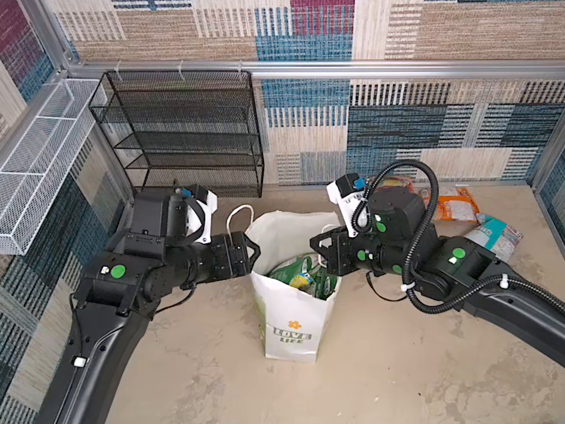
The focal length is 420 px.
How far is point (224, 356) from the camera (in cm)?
92.1
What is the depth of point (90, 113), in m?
0.876
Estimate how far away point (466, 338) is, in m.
0.942
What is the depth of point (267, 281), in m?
0.735
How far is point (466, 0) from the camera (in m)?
0.883
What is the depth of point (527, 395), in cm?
86.4
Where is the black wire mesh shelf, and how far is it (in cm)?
(180, 133), 112.9 cm
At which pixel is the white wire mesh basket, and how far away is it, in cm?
(7, 218), 71.1 cm
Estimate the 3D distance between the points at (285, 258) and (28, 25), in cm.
70.8
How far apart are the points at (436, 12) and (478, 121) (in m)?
0.343
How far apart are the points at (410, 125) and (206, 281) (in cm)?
75.0
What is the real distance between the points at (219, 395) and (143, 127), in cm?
69.9
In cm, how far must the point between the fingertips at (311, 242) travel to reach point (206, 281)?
18.8
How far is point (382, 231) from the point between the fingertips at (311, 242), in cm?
19.1
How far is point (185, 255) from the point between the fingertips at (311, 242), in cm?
22.7
